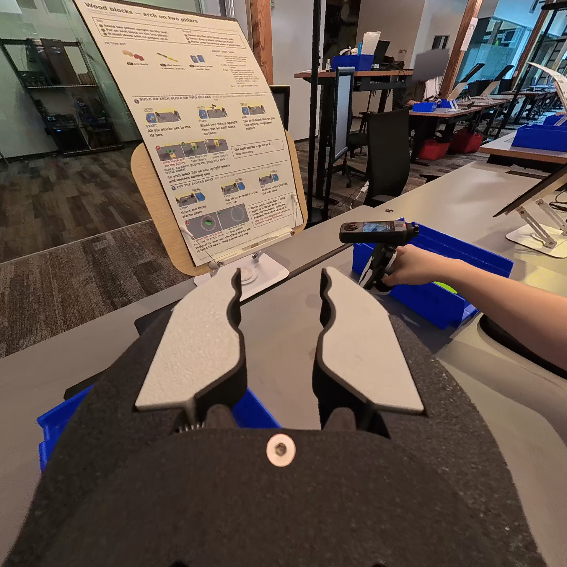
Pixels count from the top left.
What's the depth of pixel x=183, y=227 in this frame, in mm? 428 mm.
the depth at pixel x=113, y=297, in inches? 65.5 in.
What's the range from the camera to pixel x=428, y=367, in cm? 7.3 cm.
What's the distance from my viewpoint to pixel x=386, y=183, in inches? 58.7 in.
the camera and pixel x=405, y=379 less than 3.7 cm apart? No.
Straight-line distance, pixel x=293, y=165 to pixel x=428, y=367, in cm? 55.9 cm.
